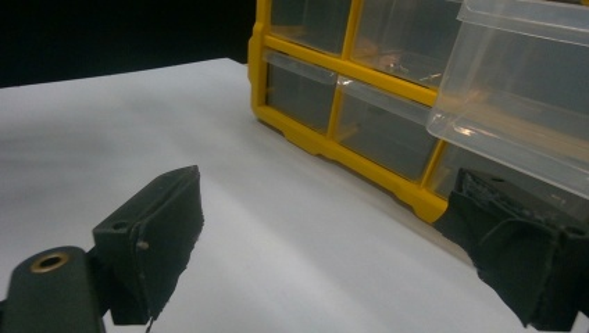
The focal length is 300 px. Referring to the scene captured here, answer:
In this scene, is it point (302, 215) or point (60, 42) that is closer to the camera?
point (302, 215)

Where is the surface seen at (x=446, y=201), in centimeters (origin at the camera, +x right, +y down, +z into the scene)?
(14.6, 3.5, 28.9)

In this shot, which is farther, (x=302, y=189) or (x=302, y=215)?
(x=302, y=189)

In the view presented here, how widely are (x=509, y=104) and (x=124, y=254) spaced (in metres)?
0.263

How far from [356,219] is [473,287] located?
108 millimetres

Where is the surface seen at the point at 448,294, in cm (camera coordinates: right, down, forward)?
(12.0, 10.0, 23.3)

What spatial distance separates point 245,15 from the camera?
67.0 centimetres

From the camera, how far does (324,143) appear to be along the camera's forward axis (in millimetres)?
362

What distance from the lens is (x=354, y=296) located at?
22.5 centimetres

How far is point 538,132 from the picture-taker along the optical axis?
21.6 centimetres

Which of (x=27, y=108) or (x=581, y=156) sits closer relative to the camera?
(x=581, y=156)

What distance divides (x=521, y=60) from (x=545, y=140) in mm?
60

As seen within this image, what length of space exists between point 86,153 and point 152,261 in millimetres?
341

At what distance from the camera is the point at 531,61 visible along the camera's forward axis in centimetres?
20.8

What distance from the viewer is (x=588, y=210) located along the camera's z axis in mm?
215

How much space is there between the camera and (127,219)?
0.212ft

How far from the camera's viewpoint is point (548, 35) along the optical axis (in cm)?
18.7
